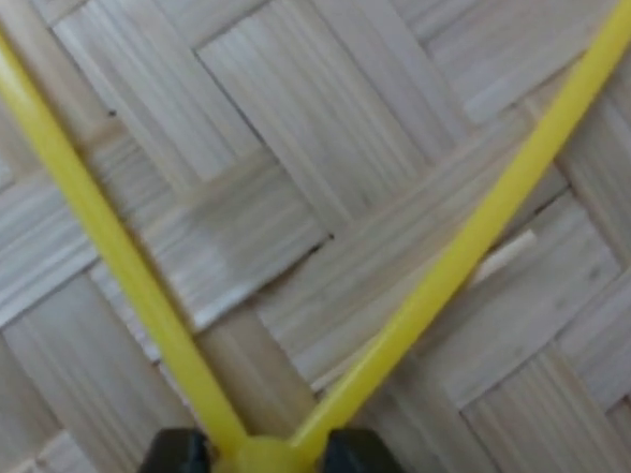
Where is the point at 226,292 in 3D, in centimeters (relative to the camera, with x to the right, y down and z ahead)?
(-1.0, 0.7, 11.4)

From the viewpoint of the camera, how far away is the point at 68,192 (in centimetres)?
11.1

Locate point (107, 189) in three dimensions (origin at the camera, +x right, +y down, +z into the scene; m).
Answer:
(-0.024, -0.006, 0.113)

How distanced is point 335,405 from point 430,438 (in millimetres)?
13

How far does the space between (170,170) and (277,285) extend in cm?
1.9

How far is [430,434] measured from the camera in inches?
4.63

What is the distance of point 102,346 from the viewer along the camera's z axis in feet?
0.368

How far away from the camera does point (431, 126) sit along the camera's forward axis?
0.120 metres

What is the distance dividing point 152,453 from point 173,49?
1.86 inches

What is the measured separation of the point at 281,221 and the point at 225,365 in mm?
18

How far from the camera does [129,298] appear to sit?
0.111 metres

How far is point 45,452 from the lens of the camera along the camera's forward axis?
112 mm

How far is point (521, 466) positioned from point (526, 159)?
37 millimetres

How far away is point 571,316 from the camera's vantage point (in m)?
0.122

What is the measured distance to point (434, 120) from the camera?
0.393ft

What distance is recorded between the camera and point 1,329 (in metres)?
0.111

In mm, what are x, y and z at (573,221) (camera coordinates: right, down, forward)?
(31, -2, 122)
